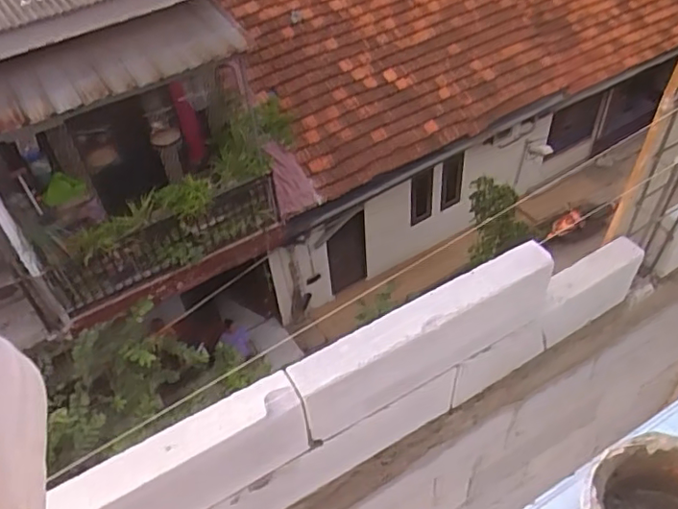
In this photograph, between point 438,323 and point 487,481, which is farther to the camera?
point 487,481

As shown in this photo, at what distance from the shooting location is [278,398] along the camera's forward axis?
3.363 feet

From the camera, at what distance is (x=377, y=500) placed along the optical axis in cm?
152.9

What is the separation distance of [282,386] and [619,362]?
128.5cm

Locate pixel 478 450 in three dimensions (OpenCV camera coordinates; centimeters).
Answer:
(40.4, 56.8, 173.1)

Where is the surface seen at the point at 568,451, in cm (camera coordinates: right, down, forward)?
(80.5, 69.3, 210.2)

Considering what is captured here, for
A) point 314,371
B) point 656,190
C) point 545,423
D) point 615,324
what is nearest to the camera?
point 314,371

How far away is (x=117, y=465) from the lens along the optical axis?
3.194 feet

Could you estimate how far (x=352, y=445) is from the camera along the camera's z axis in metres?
1.244

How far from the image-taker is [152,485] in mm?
959

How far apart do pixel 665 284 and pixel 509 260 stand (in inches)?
29.38

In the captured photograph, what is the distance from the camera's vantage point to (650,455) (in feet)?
3.724

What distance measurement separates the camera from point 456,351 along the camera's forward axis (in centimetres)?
122.8

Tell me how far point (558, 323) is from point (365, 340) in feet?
1.899

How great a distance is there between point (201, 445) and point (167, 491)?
0.310 feet

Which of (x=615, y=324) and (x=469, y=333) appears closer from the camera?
(x=469, y=333)

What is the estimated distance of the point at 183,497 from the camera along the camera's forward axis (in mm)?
1031

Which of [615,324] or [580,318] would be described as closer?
[580,318]

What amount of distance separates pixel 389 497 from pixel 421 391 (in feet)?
1.490

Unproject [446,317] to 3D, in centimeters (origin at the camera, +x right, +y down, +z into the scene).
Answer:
(20.4, 12.0, 113.7)

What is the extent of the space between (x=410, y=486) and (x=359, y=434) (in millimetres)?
464

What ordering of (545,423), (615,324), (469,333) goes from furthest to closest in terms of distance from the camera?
1. (545,423)
2. (615,324)
3. (469,333)

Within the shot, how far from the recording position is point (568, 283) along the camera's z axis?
4.602ft
